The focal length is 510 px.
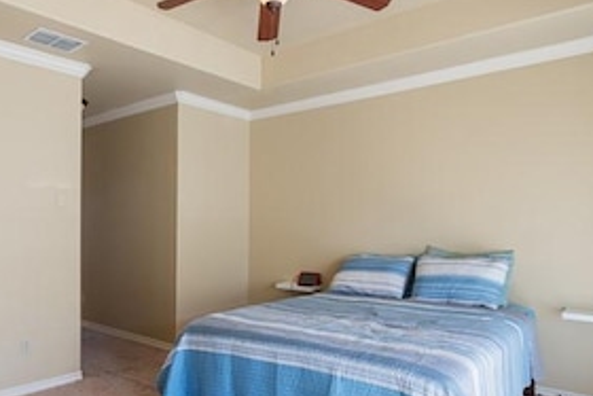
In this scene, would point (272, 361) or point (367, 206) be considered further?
point (367, 206)

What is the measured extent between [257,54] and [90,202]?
256 cm

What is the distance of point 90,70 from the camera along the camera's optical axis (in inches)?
157

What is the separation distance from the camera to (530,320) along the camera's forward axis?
3.58 meters

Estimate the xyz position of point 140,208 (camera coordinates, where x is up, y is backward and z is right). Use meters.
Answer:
(-0.12, -5.02, -1.62)

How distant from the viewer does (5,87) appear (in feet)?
11.0

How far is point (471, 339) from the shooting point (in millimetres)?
2675

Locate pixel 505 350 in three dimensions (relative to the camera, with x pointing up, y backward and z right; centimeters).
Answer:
(-82, -284, 106)

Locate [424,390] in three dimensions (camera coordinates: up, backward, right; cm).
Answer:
(-80, -215, 50)

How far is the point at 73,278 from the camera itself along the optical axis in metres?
3.75

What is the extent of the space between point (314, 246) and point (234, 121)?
5.06ft

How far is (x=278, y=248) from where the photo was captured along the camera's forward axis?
17.0 ft

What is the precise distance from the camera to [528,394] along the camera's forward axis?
148 inches

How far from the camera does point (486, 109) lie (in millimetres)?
4177

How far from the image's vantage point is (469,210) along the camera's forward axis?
4.19 metres

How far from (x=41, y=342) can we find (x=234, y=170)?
2.56 m

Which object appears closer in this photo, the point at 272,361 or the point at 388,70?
the point at 272,361

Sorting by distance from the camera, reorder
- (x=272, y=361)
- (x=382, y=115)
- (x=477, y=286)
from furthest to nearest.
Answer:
(x=382, y=115) → (x=477, y=286) → (x=272, y=361)

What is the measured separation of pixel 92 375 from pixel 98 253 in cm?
191

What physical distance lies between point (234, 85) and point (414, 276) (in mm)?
2196

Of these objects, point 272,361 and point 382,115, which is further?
point 382,115

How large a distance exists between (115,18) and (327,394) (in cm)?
270

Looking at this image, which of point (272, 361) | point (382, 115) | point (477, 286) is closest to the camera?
point (272, 361)
